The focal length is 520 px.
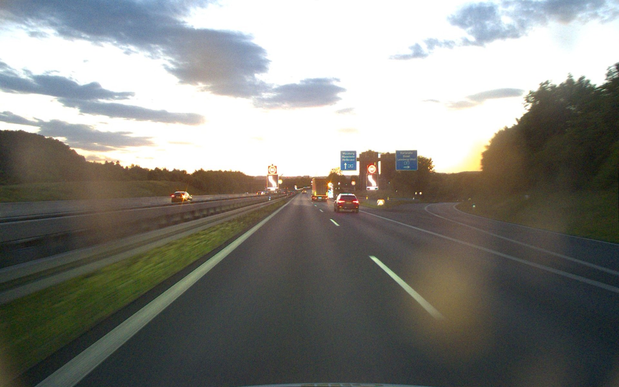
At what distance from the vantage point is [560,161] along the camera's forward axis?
4060 centimetres

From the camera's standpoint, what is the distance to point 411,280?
9.09 metres

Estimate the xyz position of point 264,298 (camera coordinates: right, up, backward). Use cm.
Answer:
(-71, -148, -747)

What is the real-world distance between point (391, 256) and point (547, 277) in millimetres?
3787

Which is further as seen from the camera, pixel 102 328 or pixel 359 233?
pixel 359 233

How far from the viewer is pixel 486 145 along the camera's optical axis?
72041mm

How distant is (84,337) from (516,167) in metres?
55.3

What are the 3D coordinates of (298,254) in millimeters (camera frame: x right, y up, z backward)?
(-409, -1498, -12777)

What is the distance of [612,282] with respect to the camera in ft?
30.6

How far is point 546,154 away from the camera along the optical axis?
148 feet

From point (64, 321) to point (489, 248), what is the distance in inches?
480

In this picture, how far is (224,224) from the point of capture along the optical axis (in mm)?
19690

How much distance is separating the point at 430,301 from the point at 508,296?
1345mm

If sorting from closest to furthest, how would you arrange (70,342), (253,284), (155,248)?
1. (70,342)
2. (253,284)
3. (155,248)

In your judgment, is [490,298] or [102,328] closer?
[102,328]

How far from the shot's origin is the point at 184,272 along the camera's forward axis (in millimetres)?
9659

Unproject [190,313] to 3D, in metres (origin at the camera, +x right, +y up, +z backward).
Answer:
(-1.56, -1.47, -6.54)

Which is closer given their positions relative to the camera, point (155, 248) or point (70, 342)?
point (70, 342)

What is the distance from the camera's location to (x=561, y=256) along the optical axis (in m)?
13.3

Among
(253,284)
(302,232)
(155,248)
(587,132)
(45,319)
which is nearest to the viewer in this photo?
(45,319)

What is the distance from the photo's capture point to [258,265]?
1065 cm

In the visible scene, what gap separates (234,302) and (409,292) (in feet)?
8.88

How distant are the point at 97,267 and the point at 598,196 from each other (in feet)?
110
